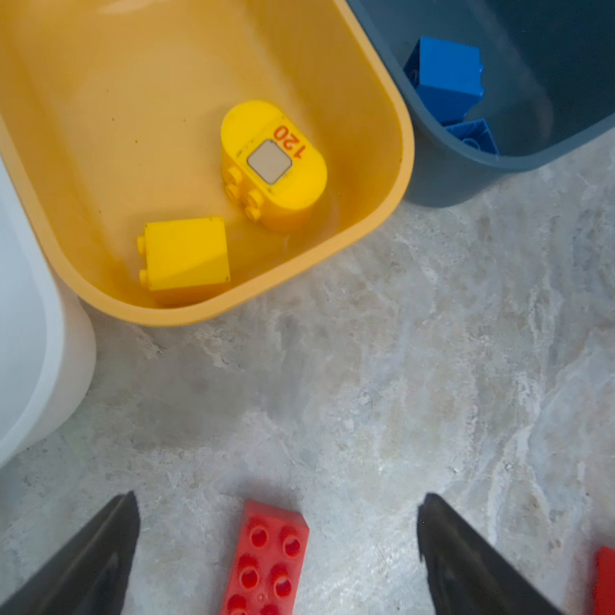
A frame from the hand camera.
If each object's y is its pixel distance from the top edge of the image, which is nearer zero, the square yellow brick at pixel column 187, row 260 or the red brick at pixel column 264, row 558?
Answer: the square yellow brick
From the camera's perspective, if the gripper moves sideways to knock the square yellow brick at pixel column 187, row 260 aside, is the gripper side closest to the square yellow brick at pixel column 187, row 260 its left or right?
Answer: left
